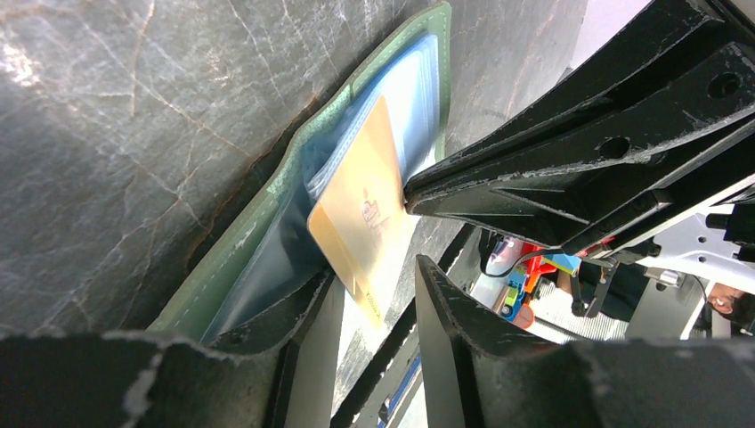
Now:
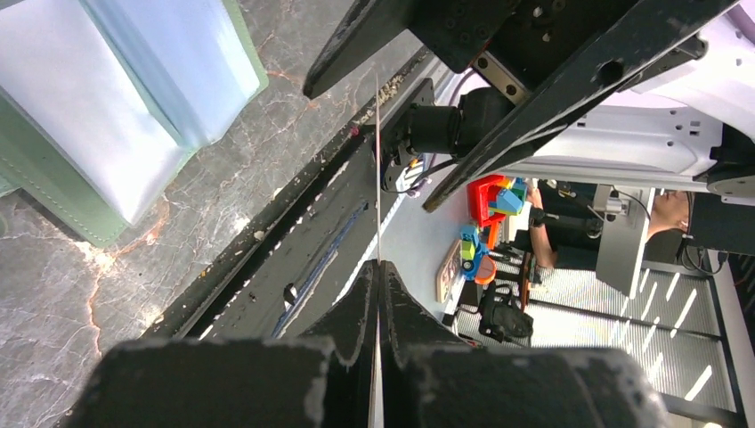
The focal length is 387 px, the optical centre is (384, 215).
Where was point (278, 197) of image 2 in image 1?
[402, 312]
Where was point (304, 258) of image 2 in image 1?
[404, 365]
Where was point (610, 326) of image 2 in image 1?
hidden
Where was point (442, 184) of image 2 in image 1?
moved
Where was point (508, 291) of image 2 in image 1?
hidden
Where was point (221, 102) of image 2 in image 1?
[403, 247]
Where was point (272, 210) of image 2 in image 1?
[394, 328]
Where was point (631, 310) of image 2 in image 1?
hidden
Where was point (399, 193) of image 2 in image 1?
[486, 264]
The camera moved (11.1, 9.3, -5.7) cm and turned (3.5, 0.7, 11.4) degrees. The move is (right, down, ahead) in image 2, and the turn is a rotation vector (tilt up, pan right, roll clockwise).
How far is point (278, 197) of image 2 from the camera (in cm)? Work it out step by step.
Same point in image 1: (402, 312)
Lens distortion: small
With the camera's turn undone = (402, 312) rotated by (-3.5, -0.7, -11.4) degrees = (419, 332)
Parallax in x = 419 - 278 = 141 px
Pixels from centre = 419 - 384 = 35 px
Depth = (focal length * move right - pixels from centre * move ahead) / parallax = (387 * 11.1 - 35 * (-5.7)) / 141 = (4295.7 - (-199.5)) / 141 = 4495.2 / 141 = 31.9 cm
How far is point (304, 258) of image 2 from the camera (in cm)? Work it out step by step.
Same point in image 1: (404, 365)
Lens distortion: small
With the camera's turn undone = (404, 365) rotated by (-3.5, -0.7, -11.4) degrees = (432, 386)
Parallax in x = 432 - 304 = 128 px
Pixels from centre = 432 - 384 = 48 px
Depth = (focal length * move right - pixels from centre * move ahead) / parallax = (387 * 11.1 - 48 * (-5.7)) / 128 = (4295.7 - (-273.6)) / 128 = 4569.3 / 128 = 35.7 cm
